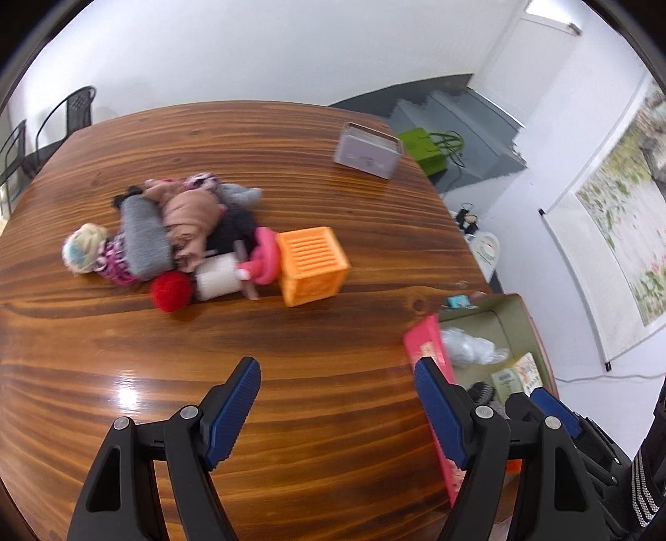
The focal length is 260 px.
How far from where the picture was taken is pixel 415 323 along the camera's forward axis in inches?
11.31

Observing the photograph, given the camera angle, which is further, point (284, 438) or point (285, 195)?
point (285, 195)

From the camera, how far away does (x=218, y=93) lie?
123.7 centimetres

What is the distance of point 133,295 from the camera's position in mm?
213

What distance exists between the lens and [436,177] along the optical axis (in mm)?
1107

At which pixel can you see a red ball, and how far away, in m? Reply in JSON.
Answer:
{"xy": [171, 291], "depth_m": 0.196}

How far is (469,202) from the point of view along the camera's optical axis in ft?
3.988

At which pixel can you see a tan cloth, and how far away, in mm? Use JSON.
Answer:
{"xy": [192, 219], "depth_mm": 197}

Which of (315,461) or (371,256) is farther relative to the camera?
(371,256)

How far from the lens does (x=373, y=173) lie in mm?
423

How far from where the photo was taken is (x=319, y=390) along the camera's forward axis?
0.732 feet

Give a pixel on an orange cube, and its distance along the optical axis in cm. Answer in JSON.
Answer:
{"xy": [312, 264], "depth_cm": 22.7}

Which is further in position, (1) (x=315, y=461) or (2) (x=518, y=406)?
(1) (x=315, y=461)

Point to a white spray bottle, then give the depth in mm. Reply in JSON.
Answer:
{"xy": [217, 277], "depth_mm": 215}

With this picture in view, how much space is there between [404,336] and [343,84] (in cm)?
182.5

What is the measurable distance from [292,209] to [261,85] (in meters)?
1.659

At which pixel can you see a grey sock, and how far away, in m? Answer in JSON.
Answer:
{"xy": [144, 237], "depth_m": 0.181}

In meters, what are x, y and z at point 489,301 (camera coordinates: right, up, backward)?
(0.193, -0.011, -0.285)

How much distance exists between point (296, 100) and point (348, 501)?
6.546 feet

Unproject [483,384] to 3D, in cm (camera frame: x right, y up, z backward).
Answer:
(14.6, -9.2, -21.4)

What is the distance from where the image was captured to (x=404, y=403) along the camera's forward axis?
23.5cm

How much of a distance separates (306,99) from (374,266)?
1.739 meters
